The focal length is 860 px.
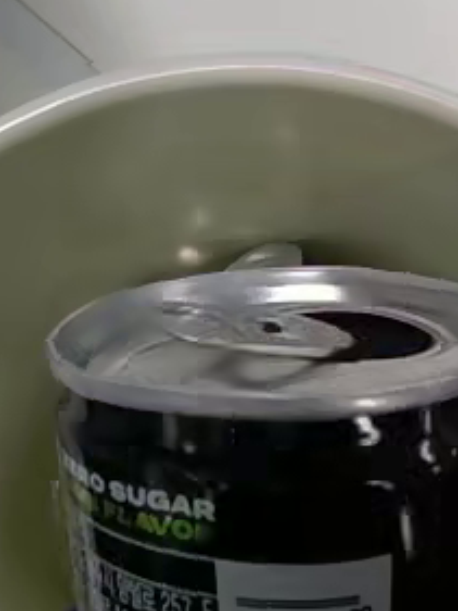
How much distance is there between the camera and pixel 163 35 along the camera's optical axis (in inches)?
16.20

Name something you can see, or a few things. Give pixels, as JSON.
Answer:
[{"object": "can", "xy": [291, 559]}]

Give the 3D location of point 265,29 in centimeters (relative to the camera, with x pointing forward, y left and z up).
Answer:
(41.0, -1.8, 13.0)

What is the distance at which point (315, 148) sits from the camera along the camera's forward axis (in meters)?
0.20

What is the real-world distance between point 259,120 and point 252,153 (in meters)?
0.02

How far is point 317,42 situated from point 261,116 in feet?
0.78

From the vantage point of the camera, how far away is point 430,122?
0.18m

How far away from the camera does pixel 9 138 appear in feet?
0.58

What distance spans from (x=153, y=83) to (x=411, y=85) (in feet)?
0.17

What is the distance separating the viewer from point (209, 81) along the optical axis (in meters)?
0.18

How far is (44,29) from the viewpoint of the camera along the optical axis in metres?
0.41

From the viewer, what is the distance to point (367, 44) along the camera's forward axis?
40.8cm

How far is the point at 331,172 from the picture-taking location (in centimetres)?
21.6

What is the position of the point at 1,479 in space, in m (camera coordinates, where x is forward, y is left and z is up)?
(0.281, 0.074, -0.057)
